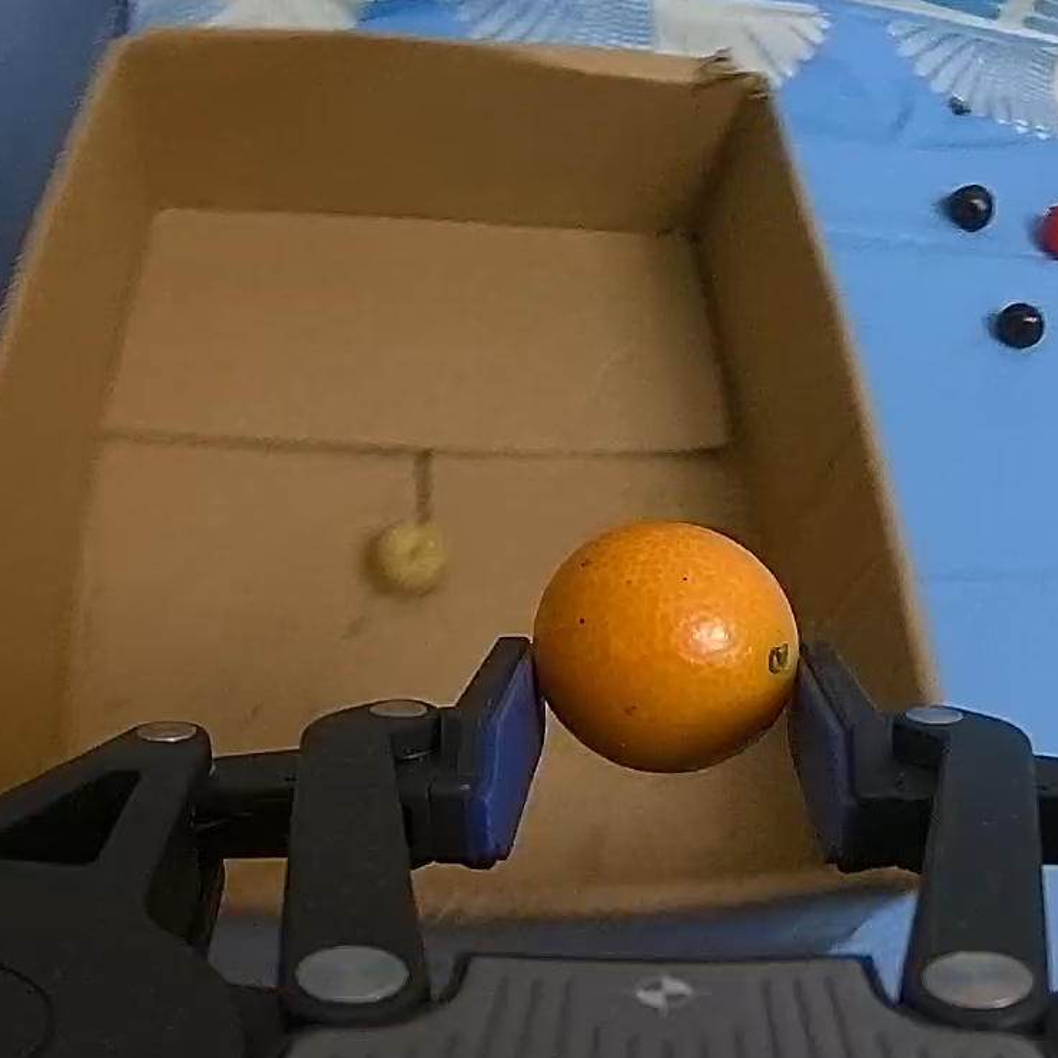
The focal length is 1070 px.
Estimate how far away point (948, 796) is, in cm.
8.6
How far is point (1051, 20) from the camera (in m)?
0.741
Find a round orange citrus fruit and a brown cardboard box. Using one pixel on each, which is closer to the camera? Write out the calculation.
Round orange citrus fruit: pixel (665, 636), depth ≈ 13.1 cm
Brown cardboard box: pixel (322, 261), depth ≈ 45.7 cm
Depths: 13.1 < 45.7
Closer to the camera: round orange citrus fruit
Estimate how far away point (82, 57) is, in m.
0.478
